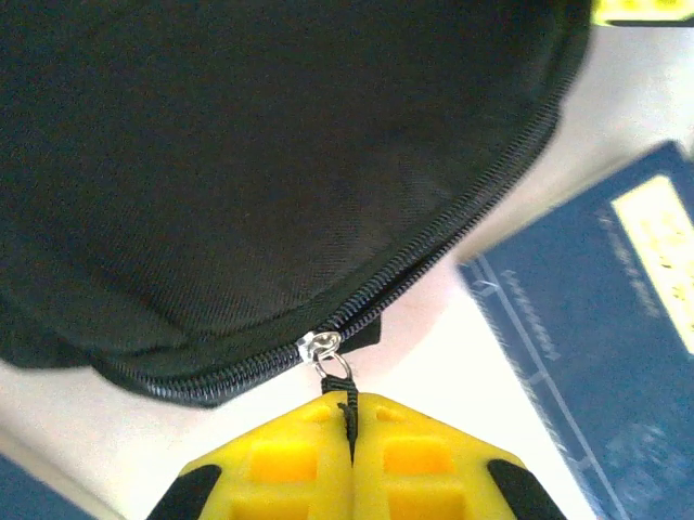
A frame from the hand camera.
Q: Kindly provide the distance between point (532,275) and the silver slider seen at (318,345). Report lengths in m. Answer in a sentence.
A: The vector from point (532,275) to the silver slider seen at (318,345) has a length of 0.135m.
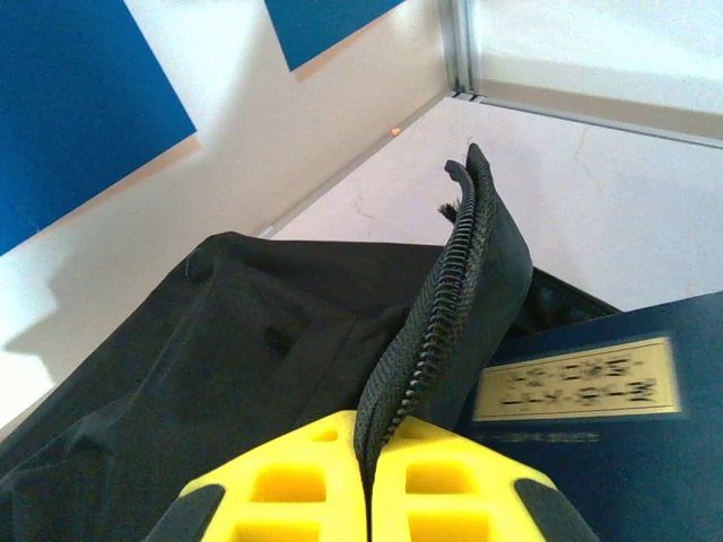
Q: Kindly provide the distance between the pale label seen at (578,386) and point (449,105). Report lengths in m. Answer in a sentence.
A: The vector from the pale label seen at (578,386) to point (449,105) has a length of 0.498m.
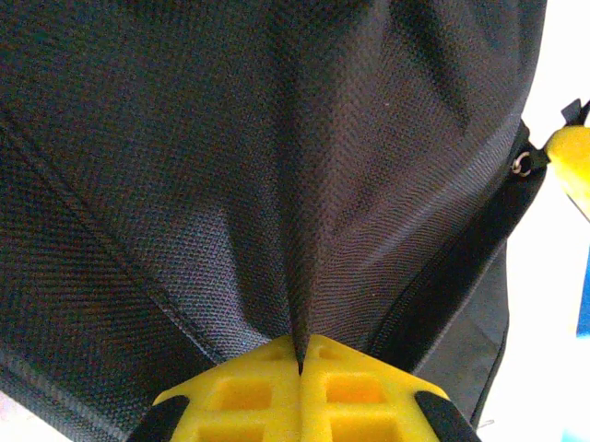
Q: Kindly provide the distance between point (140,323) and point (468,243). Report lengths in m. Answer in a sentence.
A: The vector from point (140,323) to point (468,243) has a length of 0.150m.
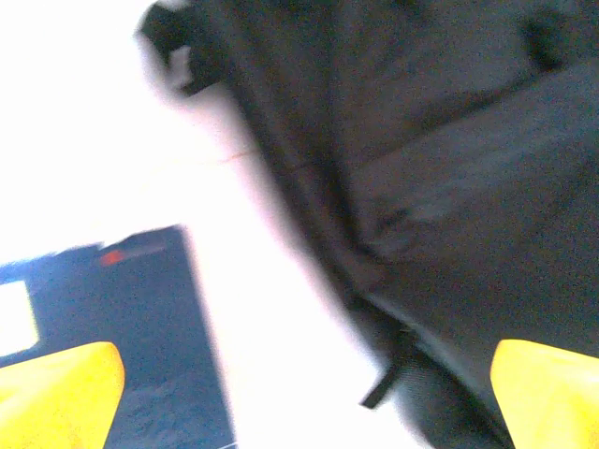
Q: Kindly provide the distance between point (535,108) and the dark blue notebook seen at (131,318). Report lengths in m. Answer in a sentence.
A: The vector from point (535,108) to the dark blue notebook seen at (131,318) has a length of 0.257m.
